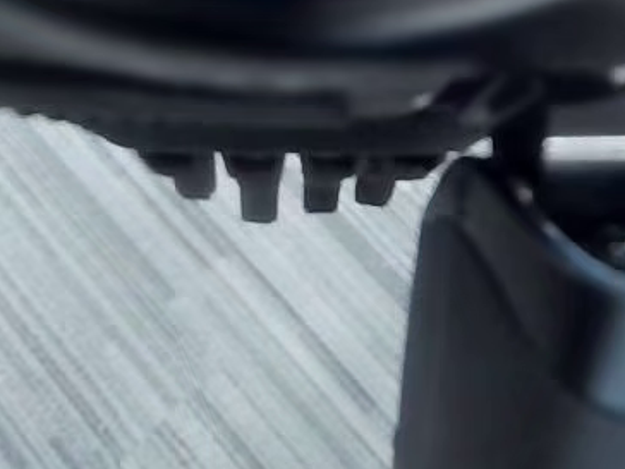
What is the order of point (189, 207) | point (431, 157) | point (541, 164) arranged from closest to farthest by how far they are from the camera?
point (541, 164) → point (431, 157) → point (189, 207)

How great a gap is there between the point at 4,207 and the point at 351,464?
46.3cm

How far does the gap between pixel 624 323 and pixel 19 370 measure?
0.579 metres

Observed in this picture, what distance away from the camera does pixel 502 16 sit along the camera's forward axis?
4.6 cm

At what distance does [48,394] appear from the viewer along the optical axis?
50.9cm

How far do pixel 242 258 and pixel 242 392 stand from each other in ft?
0.475

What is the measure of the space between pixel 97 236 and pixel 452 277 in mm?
567

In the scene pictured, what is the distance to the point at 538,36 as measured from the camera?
0.047 meters

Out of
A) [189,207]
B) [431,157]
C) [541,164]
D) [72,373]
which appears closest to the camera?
[541,164]

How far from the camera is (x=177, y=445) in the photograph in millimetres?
515

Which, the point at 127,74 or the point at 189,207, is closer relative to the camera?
the point at 127,74

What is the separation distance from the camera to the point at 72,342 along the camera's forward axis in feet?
1.727

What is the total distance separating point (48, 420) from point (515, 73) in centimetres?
56.7

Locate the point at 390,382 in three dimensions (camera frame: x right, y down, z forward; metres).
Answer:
(0.088, 0.166, 0.573)

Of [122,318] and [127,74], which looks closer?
[127,74]

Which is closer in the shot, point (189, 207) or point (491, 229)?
point (491, 229)

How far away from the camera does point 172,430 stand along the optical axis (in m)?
0.519

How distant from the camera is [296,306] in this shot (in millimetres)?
578

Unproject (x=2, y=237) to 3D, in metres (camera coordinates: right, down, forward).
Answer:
(-0.330, 0.005, 0.544)

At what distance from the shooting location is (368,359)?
1.888 ft

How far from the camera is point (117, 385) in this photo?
20.53 inches

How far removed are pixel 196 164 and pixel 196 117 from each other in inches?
2.17

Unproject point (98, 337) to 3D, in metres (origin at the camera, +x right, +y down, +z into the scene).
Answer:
(-0.221, 0.108, 0.532)
